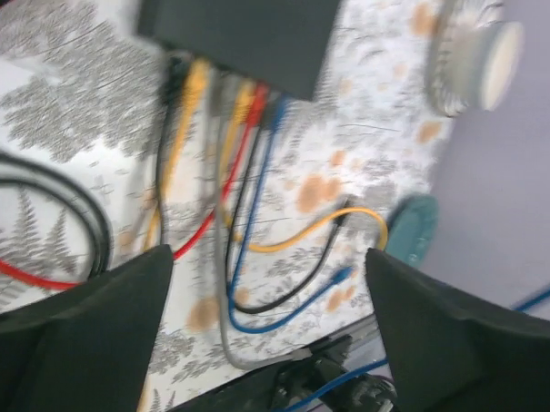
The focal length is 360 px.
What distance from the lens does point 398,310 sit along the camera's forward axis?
110mm

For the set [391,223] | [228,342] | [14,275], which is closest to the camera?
[14,275]

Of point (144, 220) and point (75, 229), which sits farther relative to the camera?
point (144, 220)

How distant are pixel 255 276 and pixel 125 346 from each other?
286mm

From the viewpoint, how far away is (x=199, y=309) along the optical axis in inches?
13.32

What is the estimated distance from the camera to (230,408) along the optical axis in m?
0.44

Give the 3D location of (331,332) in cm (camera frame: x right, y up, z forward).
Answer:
(9.2, -20.8, 58.1)

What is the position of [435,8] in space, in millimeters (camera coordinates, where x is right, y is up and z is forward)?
(209, 257, 465)

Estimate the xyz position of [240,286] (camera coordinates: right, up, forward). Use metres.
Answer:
(-0.036, -0.084, 0.370)

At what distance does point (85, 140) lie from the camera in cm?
21.5

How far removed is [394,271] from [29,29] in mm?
208

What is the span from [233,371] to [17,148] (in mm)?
331

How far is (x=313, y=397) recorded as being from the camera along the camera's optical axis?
0.52 metres

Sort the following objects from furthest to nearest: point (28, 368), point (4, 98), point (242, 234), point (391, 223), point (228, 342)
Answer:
point (391, 223) > point (228, 342) > point (242, 234) > point (4, 98) > point (28, 368)

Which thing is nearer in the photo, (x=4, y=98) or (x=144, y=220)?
(x=4, y=98)

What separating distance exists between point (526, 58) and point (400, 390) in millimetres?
702

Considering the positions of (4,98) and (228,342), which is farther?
(228,342)

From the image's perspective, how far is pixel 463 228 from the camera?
67.9 centimetres

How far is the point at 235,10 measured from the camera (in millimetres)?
233

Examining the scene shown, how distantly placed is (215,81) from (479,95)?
40.3 cm

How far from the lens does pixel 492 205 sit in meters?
0.65

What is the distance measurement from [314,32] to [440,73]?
297mm

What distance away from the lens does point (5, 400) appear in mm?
59
